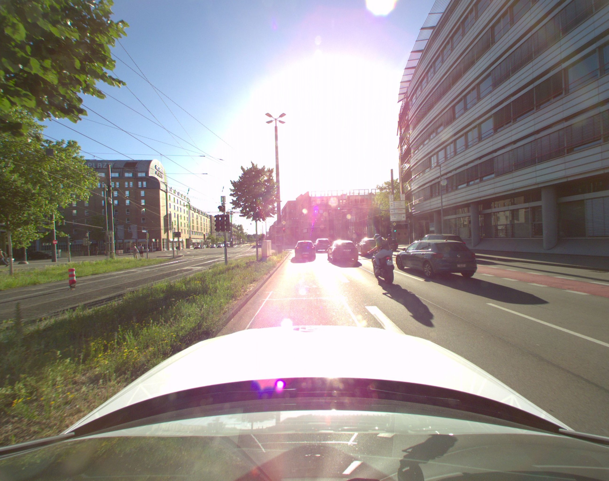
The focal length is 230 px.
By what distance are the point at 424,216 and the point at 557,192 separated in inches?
840

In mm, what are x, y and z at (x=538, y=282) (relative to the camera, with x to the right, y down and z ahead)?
(7603, 1417, 7541)

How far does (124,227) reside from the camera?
229 ft

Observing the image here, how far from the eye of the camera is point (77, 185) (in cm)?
3125

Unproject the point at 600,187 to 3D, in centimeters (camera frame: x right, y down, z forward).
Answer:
(1584, -276, 1237)

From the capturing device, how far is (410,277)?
8.83 meters

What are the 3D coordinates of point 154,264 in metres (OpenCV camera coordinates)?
(-13.46, 2.19, 19.91)

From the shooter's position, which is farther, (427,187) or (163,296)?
(427,187)

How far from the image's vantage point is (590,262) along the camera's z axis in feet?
35.5

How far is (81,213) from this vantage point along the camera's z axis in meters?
68.7

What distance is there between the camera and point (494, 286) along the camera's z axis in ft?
22.8

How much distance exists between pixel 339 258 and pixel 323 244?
1258 centimetres

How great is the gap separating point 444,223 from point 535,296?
2297cm

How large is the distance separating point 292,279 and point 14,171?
56.8 feet

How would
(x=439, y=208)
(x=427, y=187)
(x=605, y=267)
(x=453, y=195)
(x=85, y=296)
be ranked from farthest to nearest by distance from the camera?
(x=427, y=187)
(x=439, y=208)
(x=453, y=195)
(x=605, y=267)
(x=85, y=296)

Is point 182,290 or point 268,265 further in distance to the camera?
point 268,265

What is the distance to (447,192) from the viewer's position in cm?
2340

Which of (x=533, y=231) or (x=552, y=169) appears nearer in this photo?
(x=552, y=169)

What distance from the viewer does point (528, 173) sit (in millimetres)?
14871

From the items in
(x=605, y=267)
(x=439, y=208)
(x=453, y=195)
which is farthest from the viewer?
(x=439, y=208)

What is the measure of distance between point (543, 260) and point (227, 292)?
16.3 m

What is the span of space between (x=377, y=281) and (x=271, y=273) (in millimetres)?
4406

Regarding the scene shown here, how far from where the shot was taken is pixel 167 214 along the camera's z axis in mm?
75990
